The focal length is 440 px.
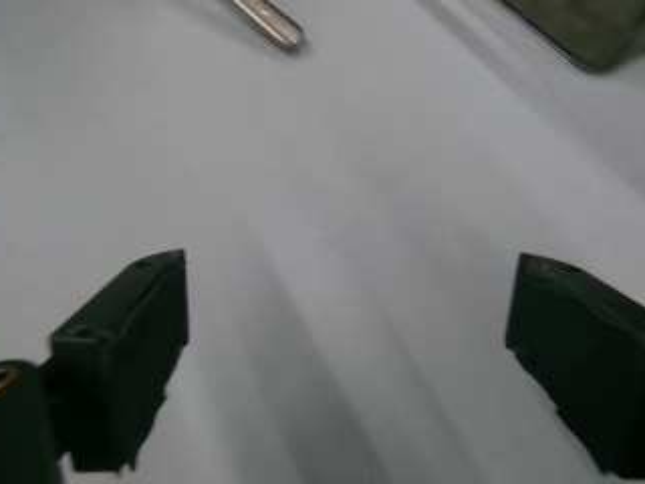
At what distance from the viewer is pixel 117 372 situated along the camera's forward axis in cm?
6.3

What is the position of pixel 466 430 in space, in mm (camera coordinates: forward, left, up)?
(125, -40, -53)

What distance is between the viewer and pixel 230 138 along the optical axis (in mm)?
177

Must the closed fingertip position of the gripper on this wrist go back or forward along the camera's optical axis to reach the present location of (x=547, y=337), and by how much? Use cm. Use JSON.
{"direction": "back", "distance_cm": 2.6}

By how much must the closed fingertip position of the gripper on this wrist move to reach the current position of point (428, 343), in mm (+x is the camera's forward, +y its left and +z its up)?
(24, -28, -25)

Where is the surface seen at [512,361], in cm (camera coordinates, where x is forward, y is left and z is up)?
(13.3, -5.7, -3.6)

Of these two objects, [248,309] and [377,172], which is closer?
[248,309]

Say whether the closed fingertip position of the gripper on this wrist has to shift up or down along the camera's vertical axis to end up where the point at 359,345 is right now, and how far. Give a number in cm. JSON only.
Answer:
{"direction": "down", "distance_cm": 2.6}

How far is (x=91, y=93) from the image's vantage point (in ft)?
0.631

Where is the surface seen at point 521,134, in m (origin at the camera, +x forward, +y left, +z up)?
(0.173, -0.077, 0.042)

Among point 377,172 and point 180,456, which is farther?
point 377,172

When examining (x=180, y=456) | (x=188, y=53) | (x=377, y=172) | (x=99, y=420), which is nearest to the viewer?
(x=99, y=420)

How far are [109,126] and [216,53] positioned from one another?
0.059 metres

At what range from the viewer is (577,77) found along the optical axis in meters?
0.185

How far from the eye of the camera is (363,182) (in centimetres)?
16.5

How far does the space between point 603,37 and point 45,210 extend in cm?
22.8

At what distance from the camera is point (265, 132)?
17.8 centimetres

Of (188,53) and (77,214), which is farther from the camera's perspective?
(188,53)

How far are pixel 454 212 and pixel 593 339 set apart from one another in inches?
3.43

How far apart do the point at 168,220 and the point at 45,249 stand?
1.82 inches

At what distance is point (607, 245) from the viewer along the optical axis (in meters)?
0.150

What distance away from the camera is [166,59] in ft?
0.658

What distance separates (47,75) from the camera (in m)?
0.199

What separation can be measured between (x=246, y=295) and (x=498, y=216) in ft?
0.301

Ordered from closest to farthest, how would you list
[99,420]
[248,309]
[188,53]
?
[99,420] < [248,309] < [188,53]

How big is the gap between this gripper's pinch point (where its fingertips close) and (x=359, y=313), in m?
0.034

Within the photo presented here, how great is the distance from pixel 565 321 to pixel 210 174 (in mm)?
130
